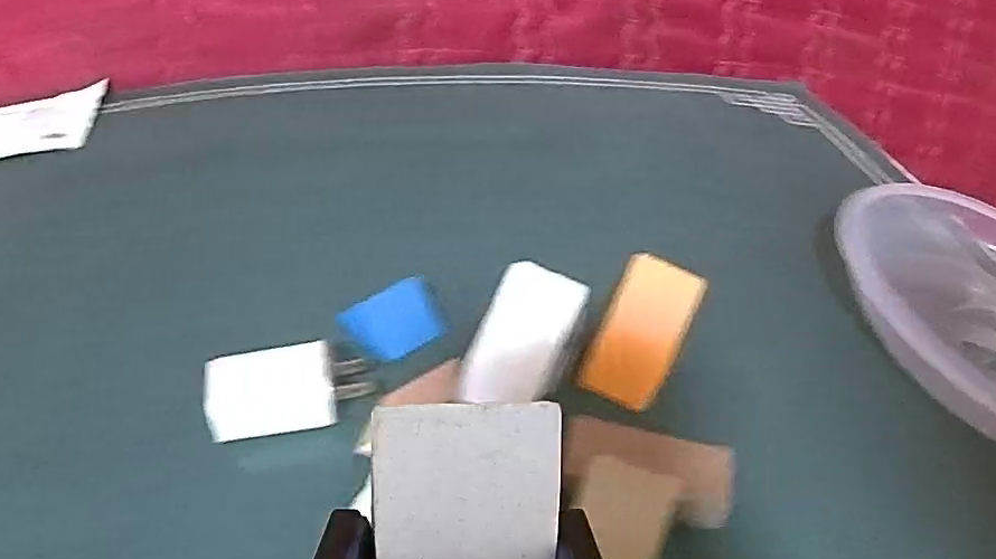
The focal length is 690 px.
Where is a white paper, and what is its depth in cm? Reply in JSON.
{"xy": [22, 121], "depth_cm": 45.8}
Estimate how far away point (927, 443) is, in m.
0.252
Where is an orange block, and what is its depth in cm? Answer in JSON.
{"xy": [642, 328], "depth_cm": 26.4}
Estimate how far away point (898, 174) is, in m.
0.458
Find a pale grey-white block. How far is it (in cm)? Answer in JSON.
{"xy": [466, 557], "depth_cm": 10.6}
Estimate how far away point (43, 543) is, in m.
0.201
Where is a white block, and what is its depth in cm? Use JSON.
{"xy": [524, 330], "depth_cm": 25.6}
